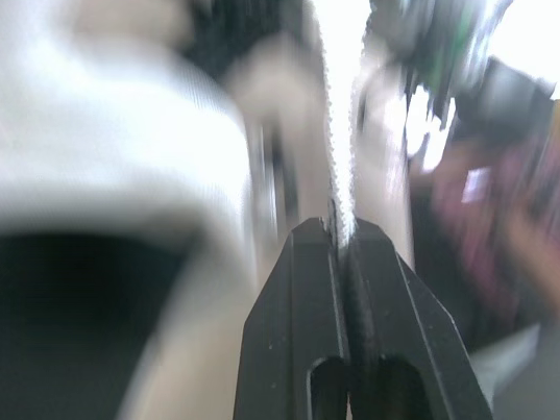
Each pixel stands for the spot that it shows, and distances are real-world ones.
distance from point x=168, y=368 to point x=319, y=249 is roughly 0.090 meters
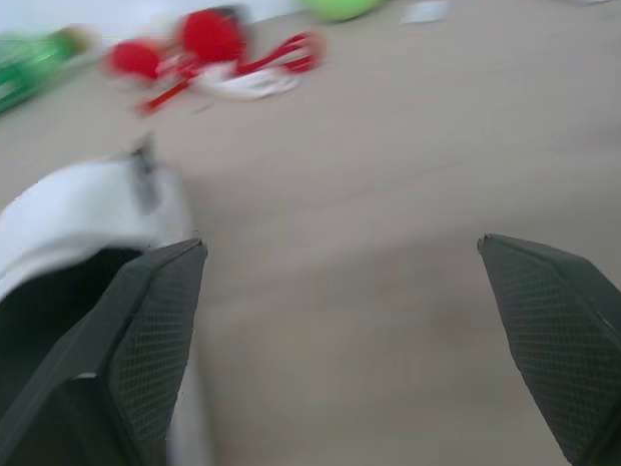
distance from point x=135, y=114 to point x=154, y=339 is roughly 0.316 meters
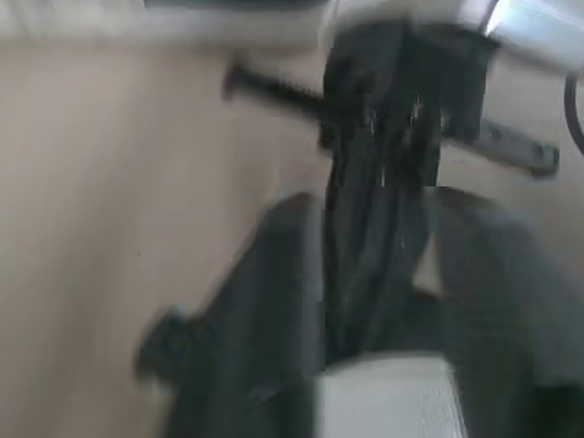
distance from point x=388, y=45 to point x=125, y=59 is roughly 0.176 meters
